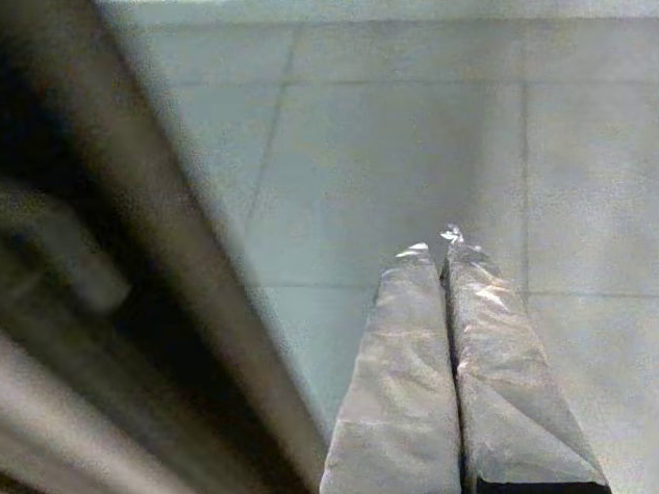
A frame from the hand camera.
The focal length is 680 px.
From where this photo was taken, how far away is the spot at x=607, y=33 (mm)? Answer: 1606 mm
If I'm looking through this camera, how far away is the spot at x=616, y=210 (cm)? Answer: 134.3 cm
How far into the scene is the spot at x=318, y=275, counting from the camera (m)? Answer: 1.382 m
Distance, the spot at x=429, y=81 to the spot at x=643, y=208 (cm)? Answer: 57.9 cm
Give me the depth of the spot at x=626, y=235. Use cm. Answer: 130.6 cm
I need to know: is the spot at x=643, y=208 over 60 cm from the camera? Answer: yes
